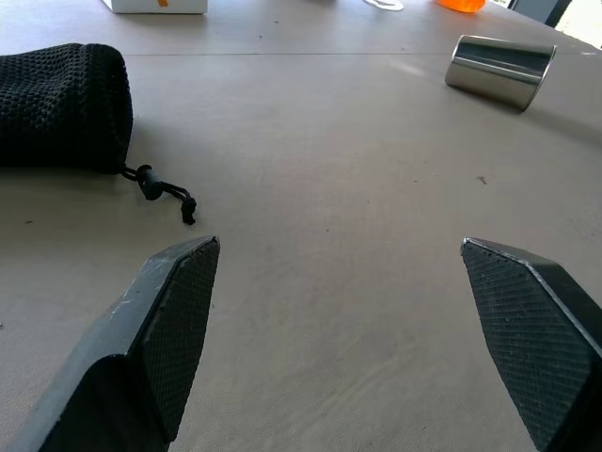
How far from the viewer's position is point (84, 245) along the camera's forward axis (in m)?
0.144

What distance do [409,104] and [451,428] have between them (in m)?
0.245

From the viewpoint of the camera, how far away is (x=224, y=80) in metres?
0.265

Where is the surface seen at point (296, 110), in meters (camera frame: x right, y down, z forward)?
(-0.002, -0.078, 0.252)

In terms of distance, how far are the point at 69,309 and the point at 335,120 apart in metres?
0.191

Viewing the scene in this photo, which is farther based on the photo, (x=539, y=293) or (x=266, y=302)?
(x=266, y=302)

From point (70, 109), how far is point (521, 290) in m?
0.181

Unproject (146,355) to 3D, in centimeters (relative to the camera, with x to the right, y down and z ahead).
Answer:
(-2.6, 2.2, 6.2)

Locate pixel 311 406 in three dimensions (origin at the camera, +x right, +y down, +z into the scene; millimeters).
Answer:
(4, 57, 118)

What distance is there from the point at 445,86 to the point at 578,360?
0.335m

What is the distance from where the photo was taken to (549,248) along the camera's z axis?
0.195 meters

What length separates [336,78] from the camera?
0.305 metres

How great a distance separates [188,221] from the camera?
0.529ft

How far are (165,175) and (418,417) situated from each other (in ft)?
0.486

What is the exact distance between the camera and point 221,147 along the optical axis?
0.674ft

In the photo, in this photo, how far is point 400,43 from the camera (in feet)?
1.355

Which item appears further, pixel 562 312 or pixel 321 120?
pixel 321 120

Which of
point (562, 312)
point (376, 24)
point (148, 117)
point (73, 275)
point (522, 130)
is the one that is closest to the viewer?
point (562, 312)

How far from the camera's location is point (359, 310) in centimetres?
14.7

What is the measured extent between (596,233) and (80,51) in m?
0.294

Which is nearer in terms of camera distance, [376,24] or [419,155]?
[419,155]

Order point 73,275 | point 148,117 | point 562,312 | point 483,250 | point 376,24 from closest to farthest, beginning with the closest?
point 562,312, point 483,250, point 73,275, point 148,117, point 376,24

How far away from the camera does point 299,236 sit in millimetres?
169
